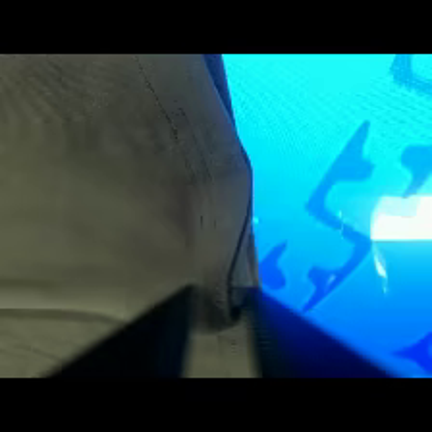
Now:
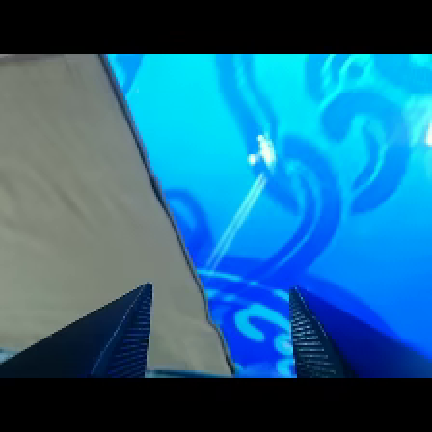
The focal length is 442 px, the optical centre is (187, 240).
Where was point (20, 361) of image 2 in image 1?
on the gripper
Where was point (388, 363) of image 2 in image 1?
on the gripper
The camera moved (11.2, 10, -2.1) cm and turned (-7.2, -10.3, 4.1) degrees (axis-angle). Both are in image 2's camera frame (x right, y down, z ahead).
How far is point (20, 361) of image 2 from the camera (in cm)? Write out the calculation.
Match in image 1: it moves with the camera, so can't triangulate
Depth by eye ~ 10.8 cm
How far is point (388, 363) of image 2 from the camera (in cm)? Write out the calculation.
Match in image 1: it moves with the camera, so can't triangulate
Depth by eye ~ 11.1 cm
